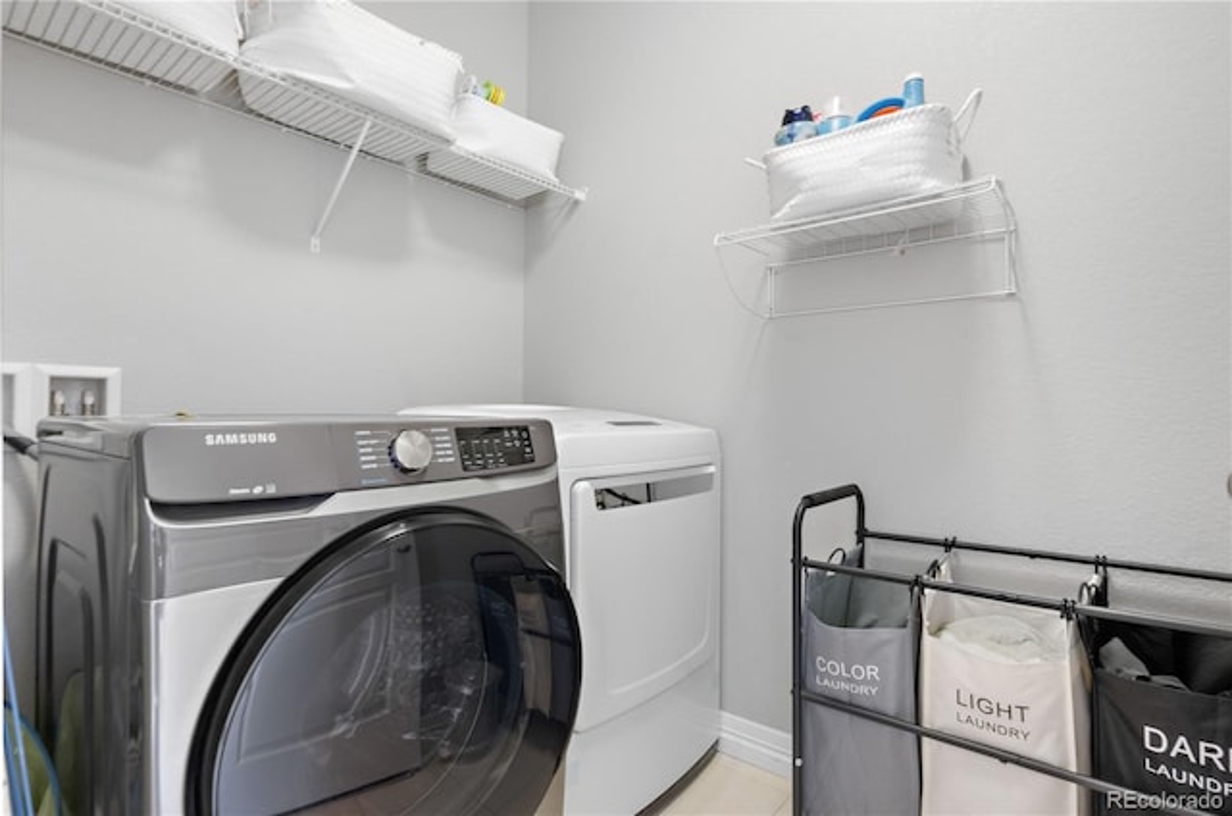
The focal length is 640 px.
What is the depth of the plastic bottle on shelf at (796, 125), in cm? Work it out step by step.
Endpoints: (776, 132), (816, 132)
Actual size: about 9.2 cm
Size in pixels = 816 - 776 = 40 px
Depth = focal length * actual size / size in pixels = 640 * 9.2 / 40 = 147.2 cm
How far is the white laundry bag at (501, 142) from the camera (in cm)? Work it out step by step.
Endpoints: (453, 120), (560, 152)
Actual size: about 32.5 cm
Size in pixels = sqrt((560 - 453)^2 + (152 - 120)^2) = 112 px
Depth = focal length * actual size / size in pixels = 640 * 32.5 / 112 = 185.7 cm
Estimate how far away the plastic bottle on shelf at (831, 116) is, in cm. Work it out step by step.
Endpoints: (834, 96), (834, 132)
Actual size: about 7.9 cm
Size in pixels = 132 - 96 = 36 px
Depth = focal length * actual size / size in pixels = 640 * 7.9 / 36 = 140.4 cm
